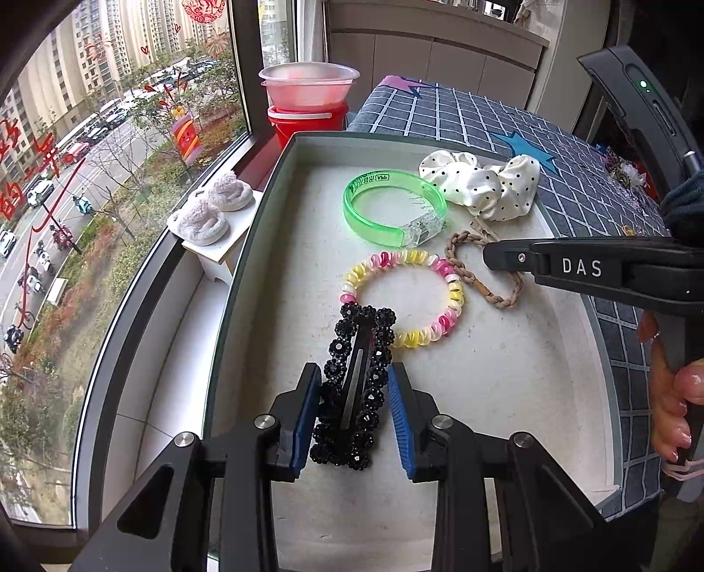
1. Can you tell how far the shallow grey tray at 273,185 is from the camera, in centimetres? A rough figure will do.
17
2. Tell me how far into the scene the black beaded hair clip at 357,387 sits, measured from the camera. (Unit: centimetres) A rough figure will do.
12
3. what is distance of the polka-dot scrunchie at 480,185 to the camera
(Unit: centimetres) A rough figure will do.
17
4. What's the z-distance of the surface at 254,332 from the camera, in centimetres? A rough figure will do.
14
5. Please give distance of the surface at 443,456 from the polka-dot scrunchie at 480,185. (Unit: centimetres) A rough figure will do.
18
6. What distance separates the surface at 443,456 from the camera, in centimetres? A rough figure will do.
7
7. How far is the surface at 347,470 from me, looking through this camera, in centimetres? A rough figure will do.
11
